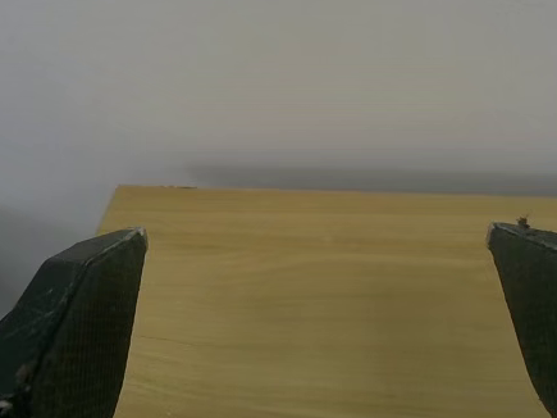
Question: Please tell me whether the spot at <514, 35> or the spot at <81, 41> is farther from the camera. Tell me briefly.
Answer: The spot at <81, 41> sits farther back.

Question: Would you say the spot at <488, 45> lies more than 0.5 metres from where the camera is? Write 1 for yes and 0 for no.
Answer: 0

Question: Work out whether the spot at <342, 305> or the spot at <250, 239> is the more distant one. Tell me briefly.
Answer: I'd go with the spot at <250, 239>.

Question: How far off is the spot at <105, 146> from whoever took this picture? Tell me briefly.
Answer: I'd estimate 0.308 metres.

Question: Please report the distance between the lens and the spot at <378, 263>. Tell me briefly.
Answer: It's about 0.232 metres away.

